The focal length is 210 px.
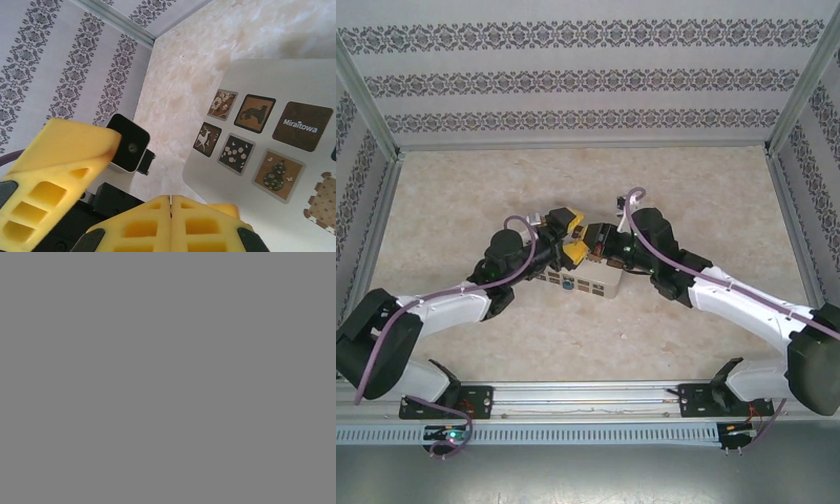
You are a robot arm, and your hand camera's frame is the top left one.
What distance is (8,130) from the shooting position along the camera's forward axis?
0.55 meters

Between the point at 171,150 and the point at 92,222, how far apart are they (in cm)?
33.5

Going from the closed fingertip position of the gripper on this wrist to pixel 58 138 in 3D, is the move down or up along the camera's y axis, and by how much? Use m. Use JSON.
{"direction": "up", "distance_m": 0.031}

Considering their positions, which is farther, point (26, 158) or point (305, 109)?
point (305, 109)

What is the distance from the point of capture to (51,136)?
82 millimetres

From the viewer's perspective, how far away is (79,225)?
12.7 centimetres

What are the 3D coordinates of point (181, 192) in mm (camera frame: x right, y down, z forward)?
(26, 124, 401)

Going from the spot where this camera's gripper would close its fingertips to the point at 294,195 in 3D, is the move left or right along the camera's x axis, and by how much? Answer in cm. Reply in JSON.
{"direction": "right", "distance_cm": 10.4}

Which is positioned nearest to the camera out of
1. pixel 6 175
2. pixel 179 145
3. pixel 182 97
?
pixel 6 175

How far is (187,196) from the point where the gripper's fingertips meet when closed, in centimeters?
30.7

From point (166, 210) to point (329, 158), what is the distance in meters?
0.15

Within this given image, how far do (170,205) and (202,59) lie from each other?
44.7cm

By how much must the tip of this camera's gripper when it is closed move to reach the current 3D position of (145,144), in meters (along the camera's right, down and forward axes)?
(-0.022, -0.020, 0.100)

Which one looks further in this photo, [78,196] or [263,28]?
[263,28]

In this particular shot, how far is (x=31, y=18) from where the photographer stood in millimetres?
586

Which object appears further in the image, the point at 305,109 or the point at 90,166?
the point at 305,109

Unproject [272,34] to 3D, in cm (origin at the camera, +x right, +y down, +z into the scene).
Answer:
(17.3, -15.5, 33.8)

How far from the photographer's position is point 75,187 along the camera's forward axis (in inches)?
3.04

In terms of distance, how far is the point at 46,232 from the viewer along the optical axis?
0.08 meters

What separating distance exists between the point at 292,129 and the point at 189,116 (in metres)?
0.27

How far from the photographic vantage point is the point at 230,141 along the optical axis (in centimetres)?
23.8

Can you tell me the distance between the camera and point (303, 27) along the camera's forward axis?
298 millimetres

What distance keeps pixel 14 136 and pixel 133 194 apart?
1.197 feet

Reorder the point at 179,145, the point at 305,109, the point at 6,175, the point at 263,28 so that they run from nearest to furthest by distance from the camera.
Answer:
the point at 6,175 < the point at 305,109 < the point at 263,28 < the point at 179,145

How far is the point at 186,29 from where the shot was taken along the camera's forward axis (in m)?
0.58

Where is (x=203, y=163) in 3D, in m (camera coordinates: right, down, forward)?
(0.045, 0.044, 0.262)

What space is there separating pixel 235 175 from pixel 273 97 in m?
0.09
